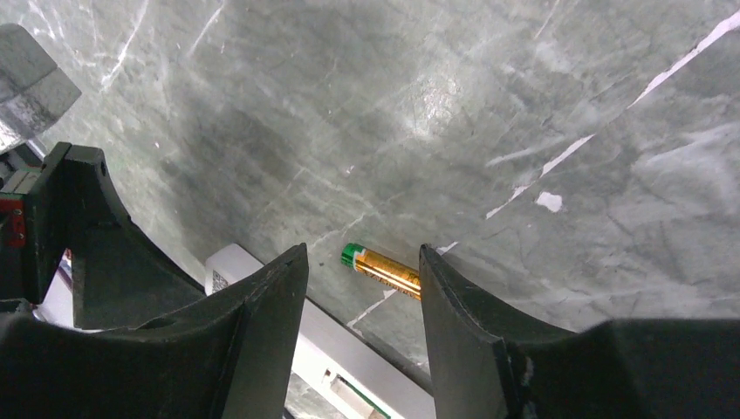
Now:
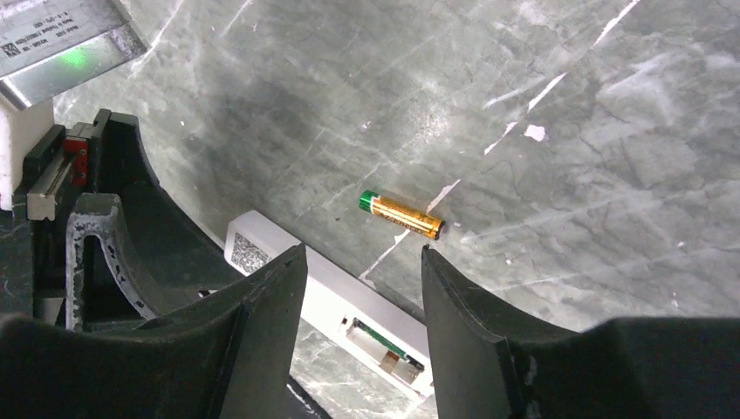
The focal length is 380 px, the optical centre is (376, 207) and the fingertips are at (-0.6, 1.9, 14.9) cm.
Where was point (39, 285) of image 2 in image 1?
out of view
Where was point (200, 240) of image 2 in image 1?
[176, 279]
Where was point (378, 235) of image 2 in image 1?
[366, 287]
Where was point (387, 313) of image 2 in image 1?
[375, 369]
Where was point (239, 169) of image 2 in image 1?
[217, 199]
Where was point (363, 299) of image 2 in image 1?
[348, 352]
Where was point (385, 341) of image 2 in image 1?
[369, 401]
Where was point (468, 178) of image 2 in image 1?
[466, 242]
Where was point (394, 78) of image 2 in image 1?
[380, 120]
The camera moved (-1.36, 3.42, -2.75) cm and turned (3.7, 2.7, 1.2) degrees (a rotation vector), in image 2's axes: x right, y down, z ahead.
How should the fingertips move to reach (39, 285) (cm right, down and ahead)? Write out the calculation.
Match in image 1: out of view, so can't triangulate
Depth by eye ≈ 13.4 cm
Right of the camera ≈ -12.1 cm
Down from the camera ≈ 2.8 cm
Offset = (right, down, depth) − fingertips = (-12.1, 2.8, 13.4) − (-0.6, 1.9, 14.9) = (-11.5, 0.9, -1.5) cm
Is that point where the fingertips would close? no
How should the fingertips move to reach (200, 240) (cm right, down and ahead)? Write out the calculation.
Match in image 1: (176, 279)
Lens distortion: small
With the camera's turn undone = (176, 279) rotated by (-3.7, -2.7, -1.2) degrees = (151, 312)
Disparity in y = 312 − 240 = 72 px
Pixels from centre = 312 − 207 = 105 px
Depth = (focal length × move down − pixels from centre × move ahead) ÷ disparity = (380 × 3.42 − 105 × (-2.75)) ÷ 72 = (1299.6 − (-288.75)) ÷ 72 = 1588.35 ÷ 72 = 22.1 cm
Right of the camera = (x − centre x) × depth ÷ focal length = (200 − 376) × 22.1 ÷ 380 = -10.2 cm
Down from the camera = (y − centre y) × depth ÷ focal length = (240 − 207) × 22.1 ÷ 380 = 1.9 cm
Offset = (right, down, depth) − fingertips = (-10.2, 1.9, 22.1) − (-0.6, 1.9, 14.9) = (-9.6, 0.0, 7.2) cm
Is that point where the fingertips would close? no
